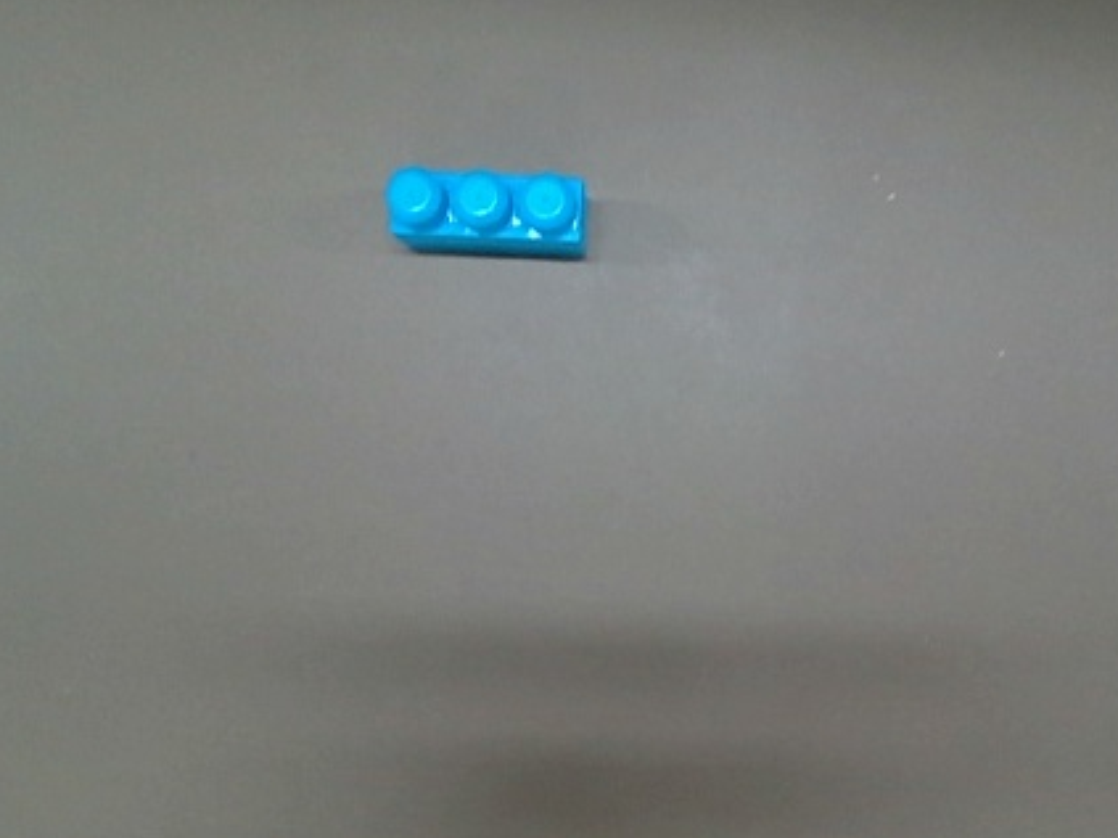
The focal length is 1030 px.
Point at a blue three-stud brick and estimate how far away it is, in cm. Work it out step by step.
Pixel: (442, 210)
Endpoints: (388, 208), (584, 216)
Size in pixels = sqrt((584 - 388)^2 + (216 - 208)^2) = 196 px
Physical size ≈ 9.3 cm
Distance = focal length * physical size / size in pixels = 1030 * 9.3 / 196 = 48.9 cm
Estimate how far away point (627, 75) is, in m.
0.531
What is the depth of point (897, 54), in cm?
53.0
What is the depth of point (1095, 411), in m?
0.542
